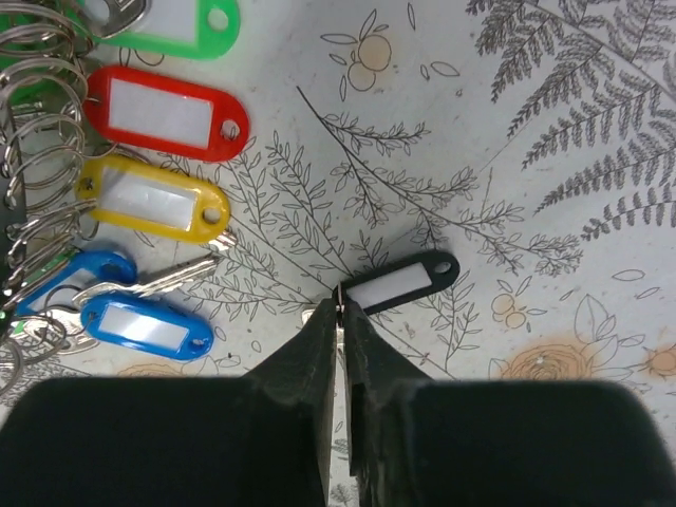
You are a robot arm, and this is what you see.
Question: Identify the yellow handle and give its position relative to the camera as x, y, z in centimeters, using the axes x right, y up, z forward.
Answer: [-4.7, 1.3, 14.4]

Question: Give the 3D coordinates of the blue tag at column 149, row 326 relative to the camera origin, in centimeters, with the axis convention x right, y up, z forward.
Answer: [-7.5, -2.7, 15.9]

